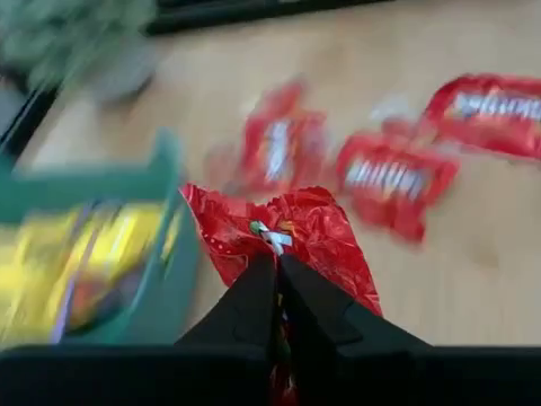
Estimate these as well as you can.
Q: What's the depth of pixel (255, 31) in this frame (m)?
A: The camera is 0.423 metres from pixel (255, 31).
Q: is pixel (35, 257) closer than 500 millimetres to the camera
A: yes
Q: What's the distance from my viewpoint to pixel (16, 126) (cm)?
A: Pixel (16, 126) sits about 39.3 centimetres away.
